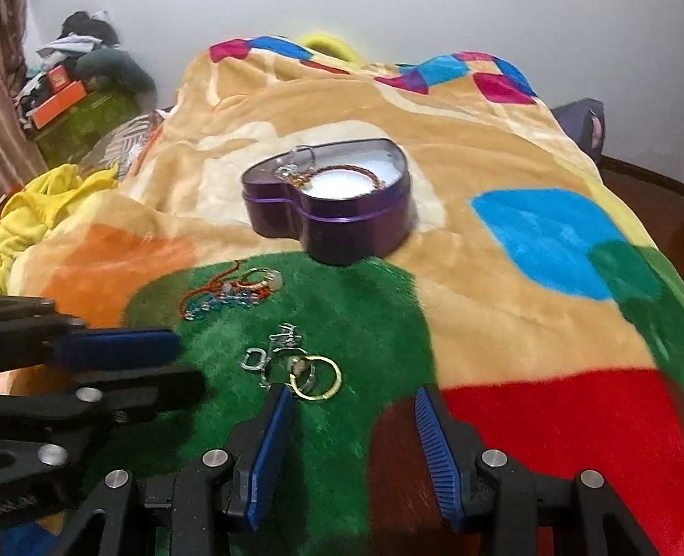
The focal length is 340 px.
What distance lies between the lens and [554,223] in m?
0.173

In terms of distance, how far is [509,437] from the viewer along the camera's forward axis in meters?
0.094

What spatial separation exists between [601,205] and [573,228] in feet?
0.187

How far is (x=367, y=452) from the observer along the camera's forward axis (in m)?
0.102

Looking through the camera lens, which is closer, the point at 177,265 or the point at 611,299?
the point at 611,299

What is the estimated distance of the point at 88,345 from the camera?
107 mm

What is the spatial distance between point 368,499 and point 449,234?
0.444 feet

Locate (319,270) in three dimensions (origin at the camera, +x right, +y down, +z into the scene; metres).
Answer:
(-0.011, -0.004, 0.166)

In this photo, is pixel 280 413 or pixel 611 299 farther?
pixel 611 299

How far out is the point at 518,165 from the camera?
21.8 cm

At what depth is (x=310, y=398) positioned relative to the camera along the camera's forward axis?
0.119m

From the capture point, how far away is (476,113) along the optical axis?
0.511m

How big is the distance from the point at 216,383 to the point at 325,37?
148.5 cm

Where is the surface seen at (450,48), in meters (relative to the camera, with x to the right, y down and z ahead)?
(0.437, -0.965, 1.122)

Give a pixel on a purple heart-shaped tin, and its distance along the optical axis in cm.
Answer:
(339,222), 15.0 cm

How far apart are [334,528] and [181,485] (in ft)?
0.172

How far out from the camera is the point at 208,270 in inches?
7.18

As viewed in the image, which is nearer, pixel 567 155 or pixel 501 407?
pixel 501 407
